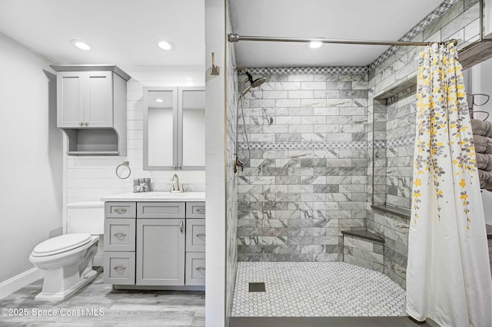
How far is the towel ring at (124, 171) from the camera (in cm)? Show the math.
Edges: (124, 161), (124, 179)
Physical span ~ 24.0 cm
Span in pixels = 179 - 161 = 18 px
Focal length ~ 230 px
Depth = focal length * physical span / span in pixels = 230 * 24.0 / 18 = 306.7 cm
